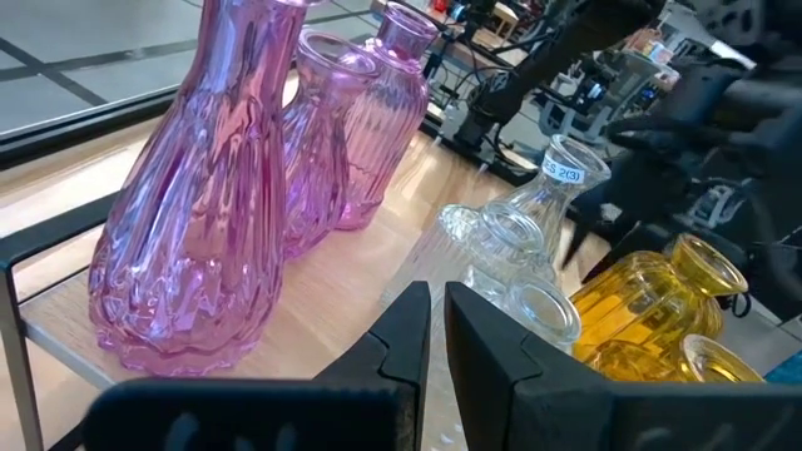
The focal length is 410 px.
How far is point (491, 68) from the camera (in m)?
1.74
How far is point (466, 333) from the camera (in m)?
0.08
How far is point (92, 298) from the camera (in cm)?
14.4
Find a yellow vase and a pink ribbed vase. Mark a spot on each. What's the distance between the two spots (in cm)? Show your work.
Yellow vase: pixel (647, 305), depth ≈ 19.6 cm
Pink ribbed vase: pixel (338, 68), depth ≈ 17.0 cm
Offset across the image ≈ 17.9 cm
Depth offset = 19.6 - 17.0 = 2.6 cm
Total distance = √(offset across the image² + depth offset²) = √(17.9² + 2.6²) = 18.1 cm
